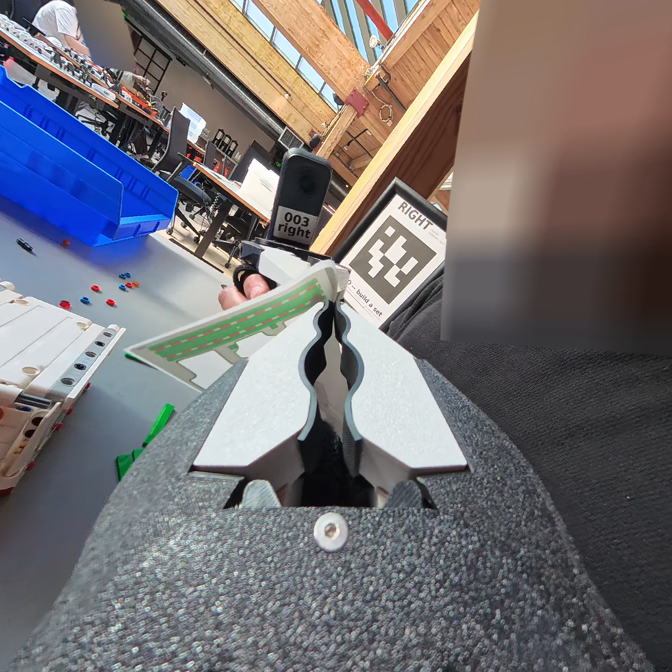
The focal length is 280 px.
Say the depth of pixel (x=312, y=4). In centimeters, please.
Its depth is about 407.5 cm.

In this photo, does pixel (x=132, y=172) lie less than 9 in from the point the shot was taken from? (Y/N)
N.

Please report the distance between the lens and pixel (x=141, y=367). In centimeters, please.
Somewhere near 27.9 cm.

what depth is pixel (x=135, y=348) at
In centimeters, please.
Estimated at 14.0 cm.

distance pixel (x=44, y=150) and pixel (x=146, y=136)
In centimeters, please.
About 545.5 cm.

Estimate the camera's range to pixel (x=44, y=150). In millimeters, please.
334 mm.

